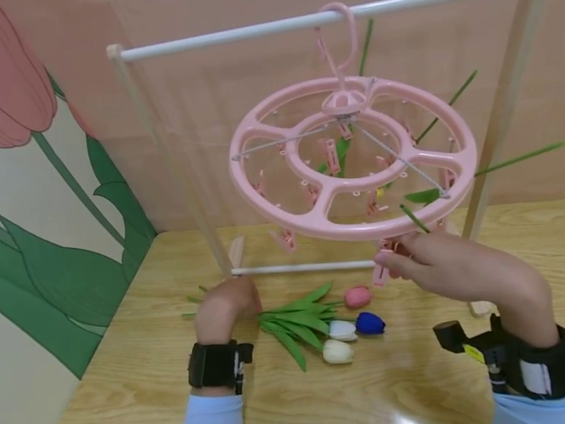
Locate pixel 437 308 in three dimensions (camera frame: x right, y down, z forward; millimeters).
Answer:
(260, 178, 563)

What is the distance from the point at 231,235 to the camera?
0.78 metres

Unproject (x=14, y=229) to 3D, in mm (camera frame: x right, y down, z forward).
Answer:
(-379, 28, 498)

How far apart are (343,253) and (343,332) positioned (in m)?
0.19

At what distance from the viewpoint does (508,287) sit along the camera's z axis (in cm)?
26.4

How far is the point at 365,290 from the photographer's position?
1.866ft

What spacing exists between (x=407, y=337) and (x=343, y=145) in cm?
34.6

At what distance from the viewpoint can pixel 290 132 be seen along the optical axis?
1.473 ft

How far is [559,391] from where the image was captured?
259mm

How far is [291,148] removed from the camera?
0.43 meters

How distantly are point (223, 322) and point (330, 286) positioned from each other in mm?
244

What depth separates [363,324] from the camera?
52.1cm

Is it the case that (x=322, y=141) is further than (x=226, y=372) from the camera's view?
Yes

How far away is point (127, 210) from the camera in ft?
2.47

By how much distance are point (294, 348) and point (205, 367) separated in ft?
0.57

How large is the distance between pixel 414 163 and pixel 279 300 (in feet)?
1.19

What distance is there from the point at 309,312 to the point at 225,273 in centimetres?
19.7

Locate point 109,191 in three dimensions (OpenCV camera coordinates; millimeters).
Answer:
(-345, -44, 697)

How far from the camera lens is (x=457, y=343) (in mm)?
316
